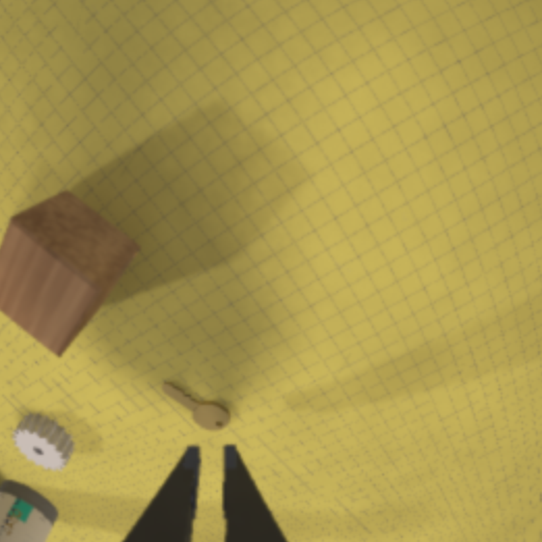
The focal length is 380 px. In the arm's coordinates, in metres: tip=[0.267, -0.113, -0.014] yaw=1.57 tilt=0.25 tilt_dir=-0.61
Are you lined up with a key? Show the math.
Key: at (202, 410)
Spot straight below the gripper: (220, 417)
Offset right in the picture ≈ -0.008 m
Offset up in the picture ≈ 0.007 m
Picture right, in the arm's axes = (cos(yaw), sin(yaw)) = (cos(1.57), sin(1.57)) = (0.001, 1.000)
Picture up, in the arm's axes = (-sin(yaw), cos(yaw)) = (-1.000, 0.001)
Move = offset right × picture right + offset up × picture up = -0.008 × (0.001, 1.000) + 0.007 × (-1.000, 0.001) = (-0.007, -0.008) m
Target = tip + move = (0.267, -0.113) + (-0.007, -0.008) = (0.260, -0.121) m
Length of the move = √((-0.007)² + (-0.008)²) = 0.011 m
Lined up (within 0.02 m)? 0.011 < 0.02, so yes
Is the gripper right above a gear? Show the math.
Gear: at (46, 439)
Spot straight below the gripper: (220, 417)
Offset right in the picture ≈ -0.102 m
Offset up in the picture ≈ -0.023 m
Picture right, in the arm's axes = (cos(yaw), sin(yaw)) = (cos(1.57), sin(1.57)) = (0.001, 1.000)
Picture up, in the arm's axes = (-sin(yaw), cos(yaw)) = (-1.000, 0.001)
Move = offset right × picture right + offset up × picture up = -0.102 × (0.001, 1.000) + (-0.023) × (-1.000, 0.001) = (0.023, -0.102) m
Target = tip + move = (0.267, -0.113) + (0.023, -0.102) = (0.290, -0.215) m
Length of the move = √(0.023² + (-0.102)²) = 0.105 m
Lined up (within 0.02 m)? 0.105 ≥ 0.02, so no
